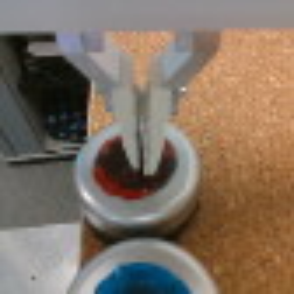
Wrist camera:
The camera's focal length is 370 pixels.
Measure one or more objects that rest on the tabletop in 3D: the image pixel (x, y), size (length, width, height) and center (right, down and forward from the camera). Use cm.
1. round silver metal container: [173, 204], [6.5, 5.9, 4.0], [-0.4, 2.4, 20.4] cm

